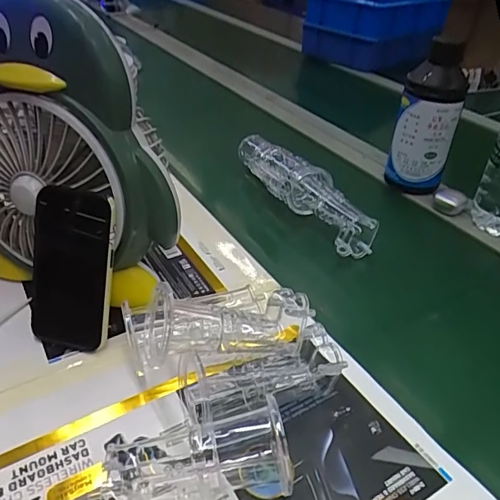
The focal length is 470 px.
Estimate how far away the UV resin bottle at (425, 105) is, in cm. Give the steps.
Edges: (447, 41), (407, 192)
Actual size ≈ 22.6 cm
Size in pixels = sqrt((447 - 407)^2 + (192 - 41)^2) = 156 px
Depth = focal length * actual size / size in pixels = 470 * 22.6 / 156 = 68.1 cm
